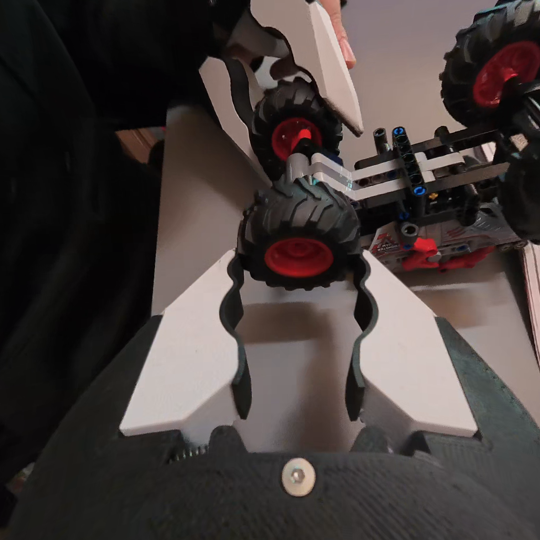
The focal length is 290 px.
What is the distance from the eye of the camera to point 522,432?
5.4cm

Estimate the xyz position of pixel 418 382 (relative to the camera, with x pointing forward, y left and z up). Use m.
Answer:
(0.066, -0.037, -0.028)

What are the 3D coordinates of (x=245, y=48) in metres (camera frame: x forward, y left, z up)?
(0.208, 0.014, 0.155)

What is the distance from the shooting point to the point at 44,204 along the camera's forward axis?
0.237m

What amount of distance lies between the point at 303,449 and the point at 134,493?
148mm

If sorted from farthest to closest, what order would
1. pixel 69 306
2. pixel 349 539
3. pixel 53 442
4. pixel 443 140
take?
pixel 69 306
pixel 443 140
pixel 53 442
pixel 349 539

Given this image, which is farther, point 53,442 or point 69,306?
point 69,306

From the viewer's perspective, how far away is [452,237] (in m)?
0.149

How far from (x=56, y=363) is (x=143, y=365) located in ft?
0.675

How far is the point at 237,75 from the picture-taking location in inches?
7.63

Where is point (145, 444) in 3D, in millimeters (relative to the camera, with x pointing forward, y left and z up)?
(60, 24, -35)

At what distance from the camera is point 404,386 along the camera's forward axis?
0.065 m

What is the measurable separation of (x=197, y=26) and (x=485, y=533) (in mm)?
257

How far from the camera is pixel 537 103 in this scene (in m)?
0.118

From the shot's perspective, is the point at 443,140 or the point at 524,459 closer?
the point at 524,459

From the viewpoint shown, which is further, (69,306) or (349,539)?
(69,306)

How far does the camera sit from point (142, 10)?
10.89 inches

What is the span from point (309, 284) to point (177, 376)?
80 millimetres

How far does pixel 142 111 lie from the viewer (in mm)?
367

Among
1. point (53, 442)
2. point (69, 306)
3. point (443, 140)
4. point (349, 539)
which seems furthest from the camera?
point (69, 306)

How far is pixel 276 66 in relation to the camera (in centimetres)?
22.7

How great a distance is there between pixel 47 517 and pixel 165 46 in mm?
345

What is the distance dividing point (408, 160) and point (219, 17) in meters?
0.147
